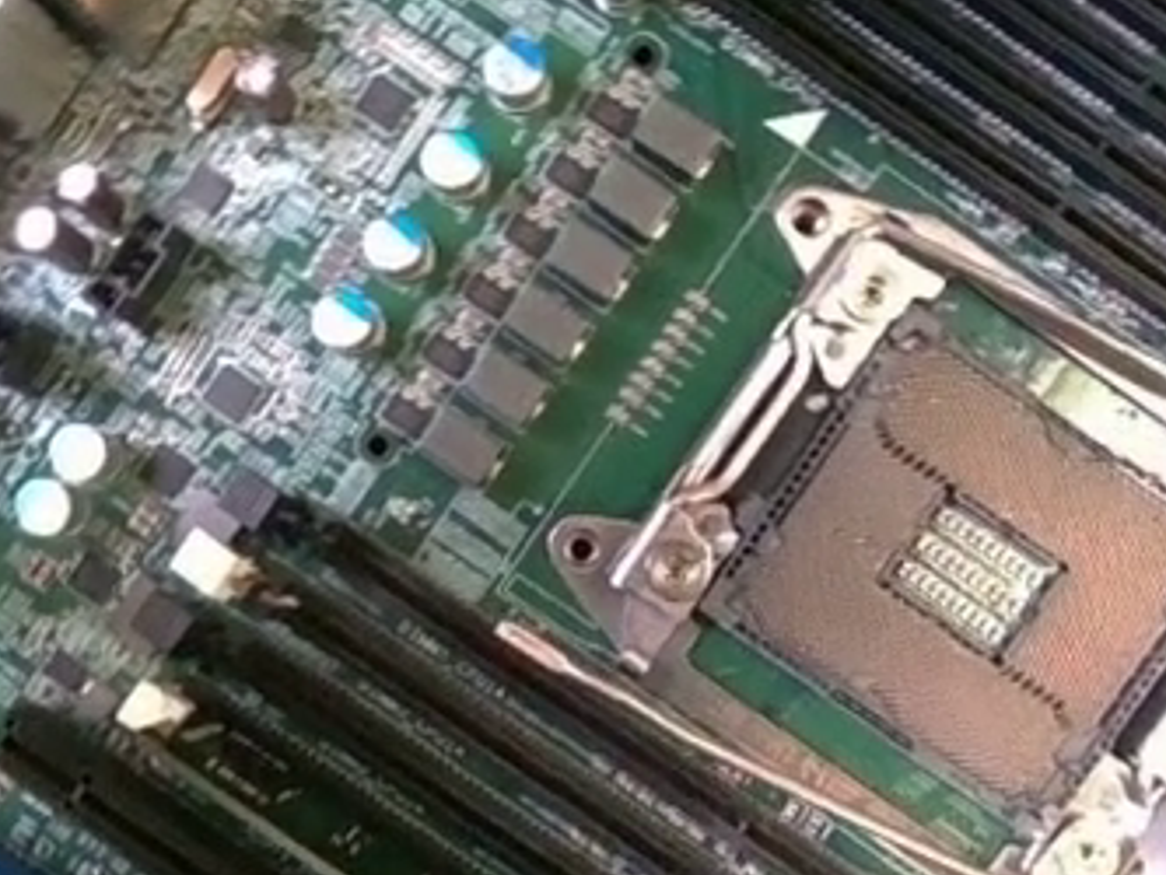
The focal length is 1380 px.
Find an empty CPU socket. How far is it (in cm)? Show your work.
Position in the image: (957, 568)
Edge pixels: (800, 456), (1144, 690)
Span in pixels = sqrt((1144 - 800)**2 + (690 - 456)**2) = 416 px
Actual span ~ 5.8 cm
Depth = focal length * actual span / span in pixels = 1380 * 5.8 / 416 = 19.2 cm
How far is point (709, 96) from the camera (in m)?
0.193
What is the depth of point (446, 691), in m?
0.194
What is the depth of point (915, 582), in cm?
19.4
